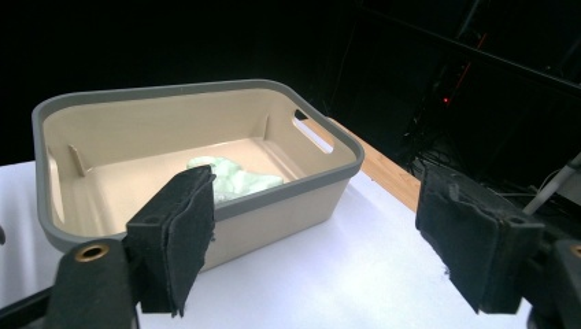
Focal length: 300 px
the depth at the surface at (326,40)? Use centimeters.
Maybe 130.1 cm.
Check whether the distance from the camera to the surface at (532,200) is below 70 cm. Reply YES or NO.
NO
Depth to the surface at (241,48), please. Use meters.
1.033 m.
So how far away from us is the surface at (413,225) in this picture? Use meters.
Close to 0.361 m.
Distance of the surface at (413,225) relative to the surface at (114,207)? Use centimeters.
Around 33.4 cm, point to point.
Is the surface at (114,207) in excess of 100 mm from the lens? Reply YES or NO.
YES
